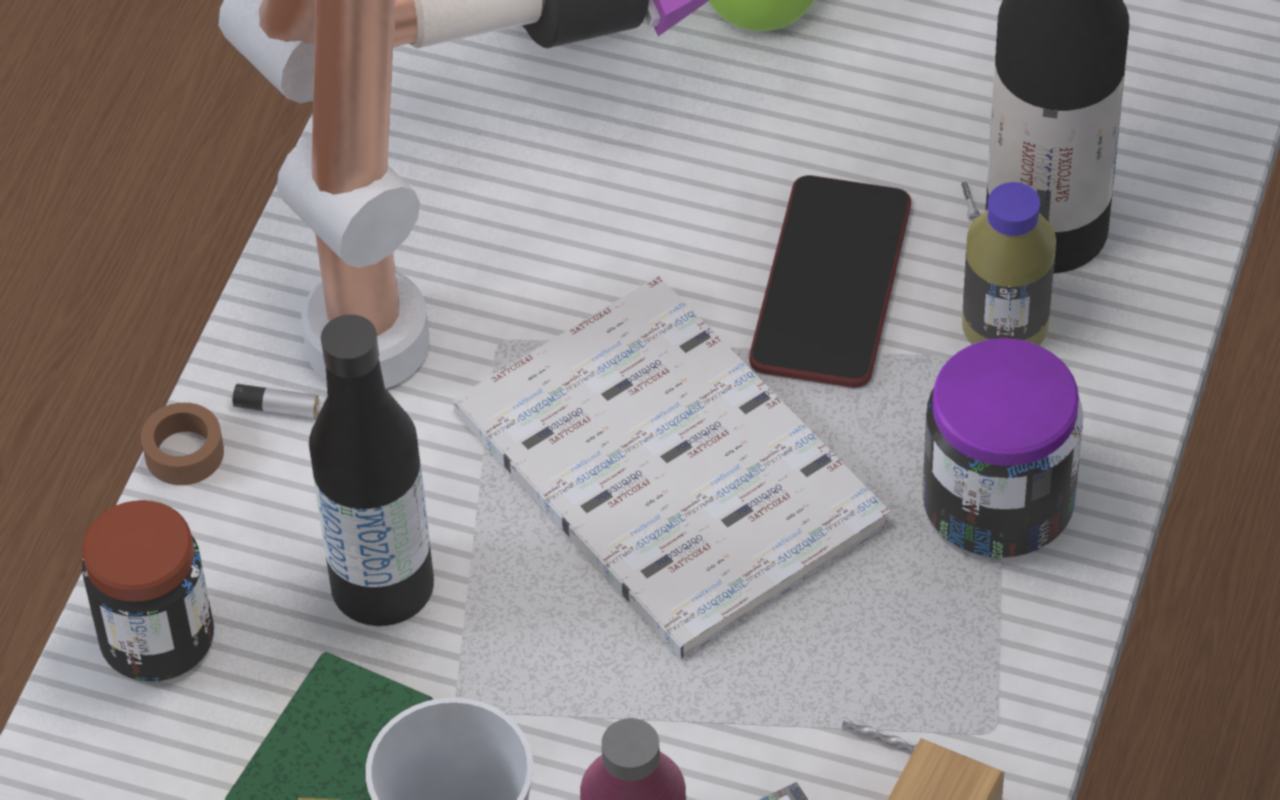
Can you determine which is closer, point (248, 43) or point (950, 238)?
point (248, 43)

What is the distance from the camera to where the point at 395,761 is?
2.181 meters

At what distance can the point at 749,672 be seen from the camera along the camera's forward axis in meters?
2.299

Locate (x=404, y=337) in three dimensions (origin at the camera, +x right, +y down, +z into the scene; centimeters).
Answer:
(-14.0, -3.7, 240.7)

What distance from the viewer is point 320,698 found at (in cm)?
225.2

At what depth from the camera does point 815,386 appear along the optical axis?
2.420 metres

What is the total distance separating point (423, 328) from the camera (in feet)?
7.932

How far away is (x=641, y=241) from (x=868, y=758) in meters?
0.396

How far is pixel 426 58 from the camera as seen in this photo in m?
2.588

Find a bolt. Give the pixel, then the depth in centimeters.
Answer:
(968,198), 249.8 centimeters

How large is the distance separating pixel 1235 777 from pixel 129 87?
3.729 feet

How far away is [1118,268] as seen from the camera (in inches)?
97.20

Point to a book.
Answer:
(671, 465)

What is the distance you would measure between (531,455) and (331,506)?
0.574 feet

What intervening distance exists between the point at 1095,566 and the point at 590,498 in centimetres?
29.4

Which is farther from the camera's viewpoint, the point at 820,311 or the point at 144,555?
the point at 820,311

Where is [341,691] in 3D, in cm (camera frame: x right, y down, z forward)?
(-16.6, 16.2, 225.5)

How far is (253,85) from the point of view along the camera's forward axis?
349.5cm

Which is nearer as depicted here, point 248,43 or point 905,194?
point 248,43
